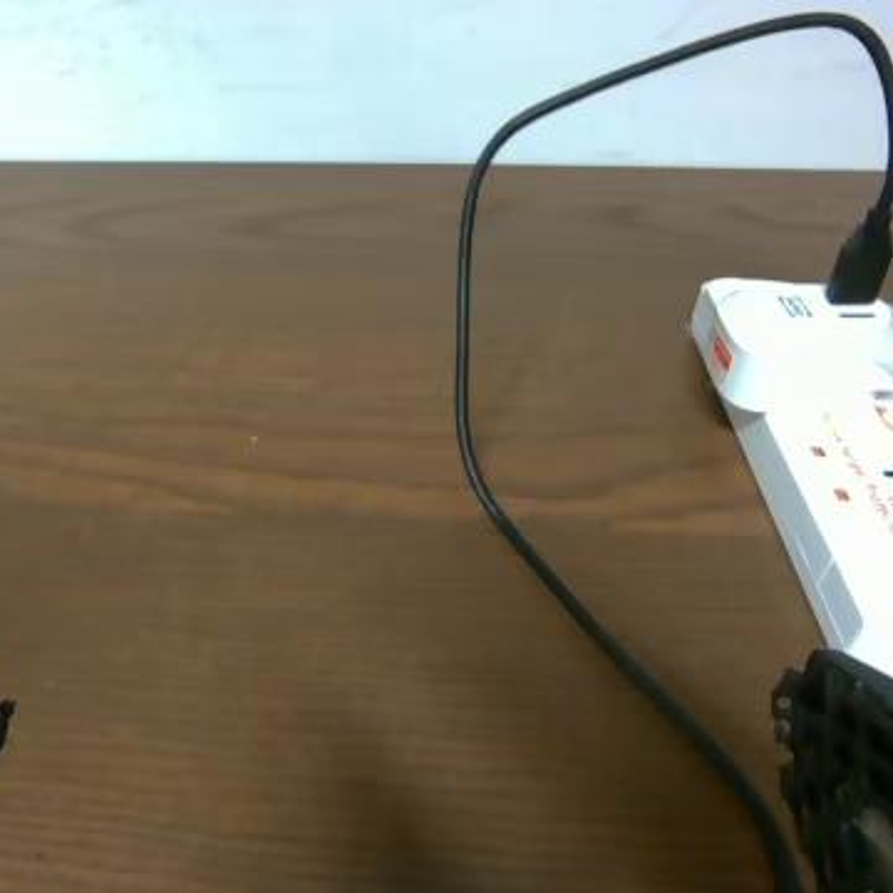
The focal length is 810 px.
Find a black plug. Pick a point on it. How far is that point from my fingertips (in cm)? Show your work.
Where the fingertips would meet: at (368, 738), depth ≈ 9.5 cm
Black plug: at (864, 259), depth ≈ 28.9 cm
Forward = object depth - fingertip depth = 28.9 - 9.5 = 19.4 cm
Right of the fingertips ≈ 17.9 cm
Down from the fingertips ≈ -10.1 cm
Distance = √(forward² + right² + down²) = √(19.4² + 17.9² + (-10.1)²) = 28.3 cm
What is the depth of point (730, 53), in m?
0.512
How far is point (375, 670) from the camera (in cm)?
24.9
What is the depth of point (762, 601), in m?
0.265
